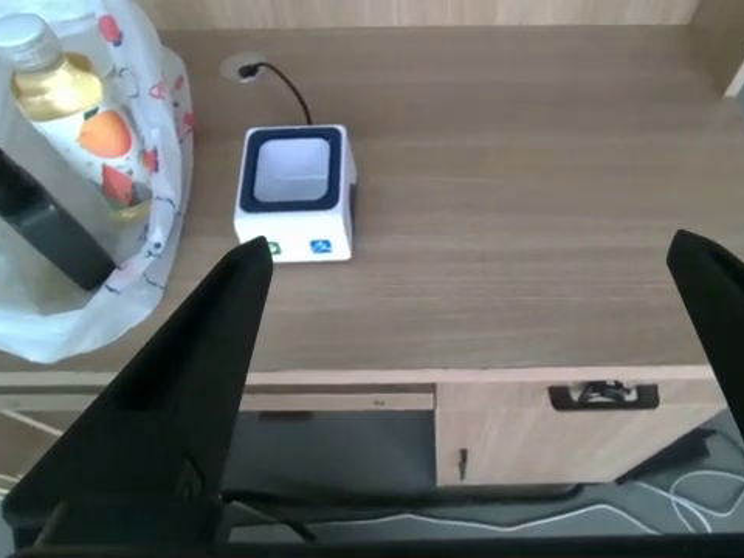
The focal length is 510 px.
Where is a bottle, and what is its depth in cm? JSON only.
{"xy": [73, 107], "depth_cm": 39.7}
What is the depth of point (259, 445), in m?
1.036
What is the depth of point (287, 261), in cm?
46.3
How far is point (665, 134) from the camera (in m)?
0.572
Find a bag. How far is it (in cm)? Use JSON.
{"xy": [6, 295], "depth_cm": 38.2}
